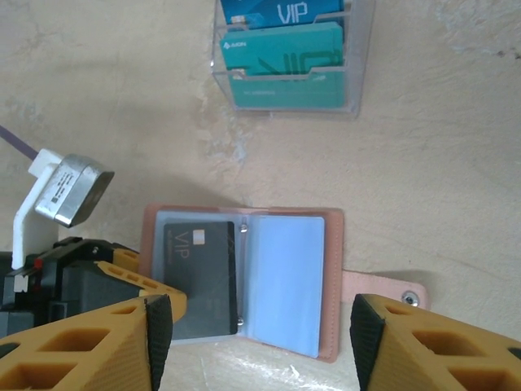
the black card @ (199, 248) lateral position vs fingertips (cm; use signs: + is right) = -4.7
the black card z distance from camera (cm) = 24.5
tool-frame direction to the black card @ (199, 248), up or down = down
